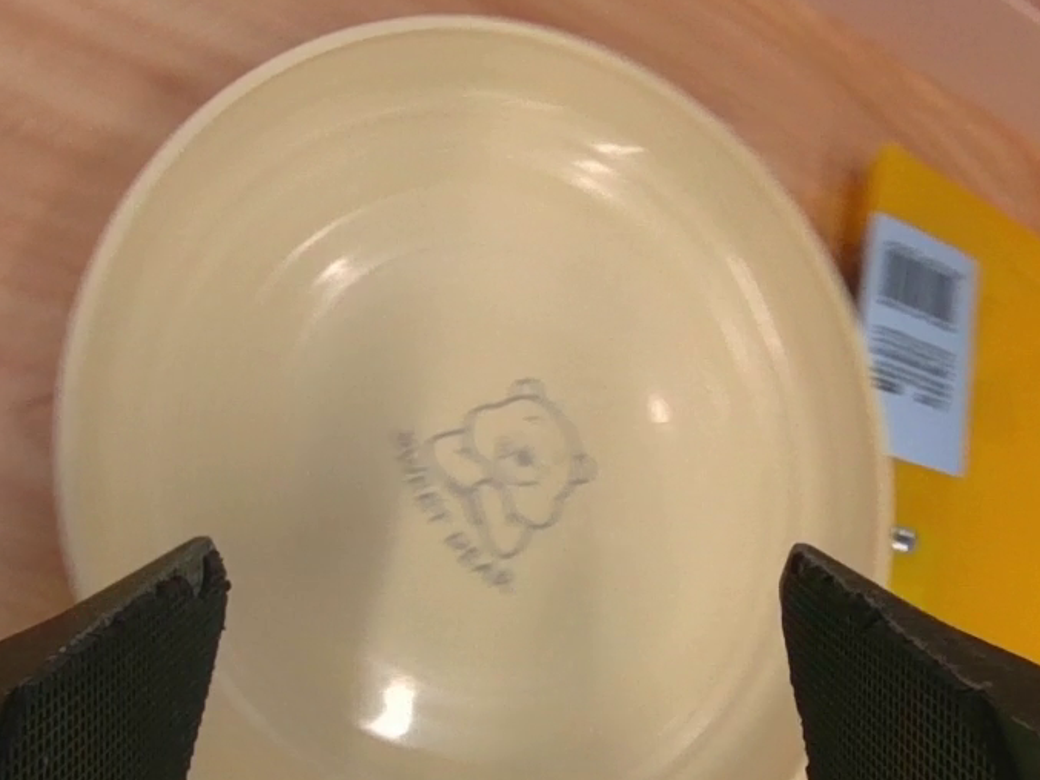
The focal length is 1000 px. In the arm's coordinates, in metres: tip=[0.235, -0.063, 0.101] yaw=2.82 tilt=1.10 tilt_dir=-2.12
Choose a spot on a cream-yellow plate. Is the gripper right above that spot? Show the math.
Cream-yellow plate: pixel (467, 361)
Spot straight below the gripper: (346, 578)
Offset right in the image: about 0.028 m
Offset up in the image: about 0.053 m
Image right, in the arm's axes = (cos(yaw), sin(yaw)) = (cos(2.82), sin(2.82)) = (-0.949, 0.316)
Image up, in the arm's axes = (-sin(yaw), cos(yaw)) = (-0.316, -0.949)
Move = offset right * image right + offset up * image up = 0.028 * (-0.949, 0.316) + 0.053 * (-0.316, -0.949) = (-0.043, -0.041) m
New position = tip + move = (0.235, -0.063) + (-0.043, -0.041) = (0.192, -0.104) m
Length of the move = sqrt((-0.043)^2 + (-0.041)^2) = 0.059 m
Lined up (within 0.02 m)? 0.059 >= 0.02, so no
